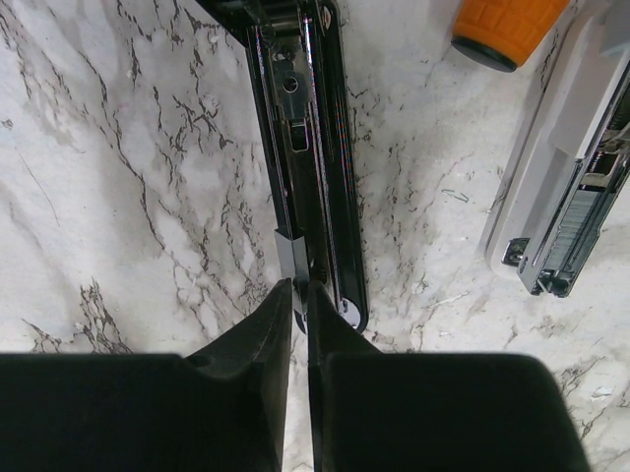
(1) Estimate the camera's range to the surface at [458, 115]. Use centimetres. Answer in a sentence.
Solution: The distance from the camera to the surface at [458, 115] is 14.4 centimetres.
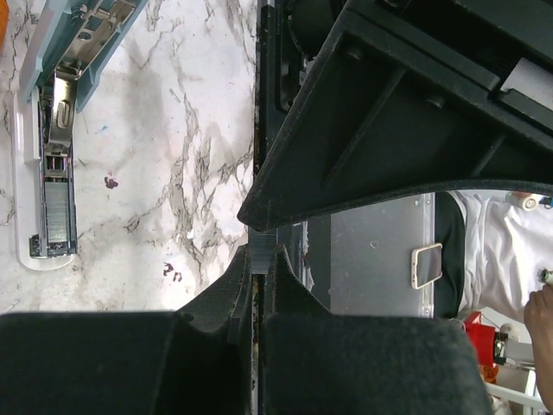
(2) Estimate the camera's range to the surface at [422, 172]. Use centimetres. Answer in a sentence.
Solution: The distance from the camera to the surface at [422, 172] is 11.6 centimetres.
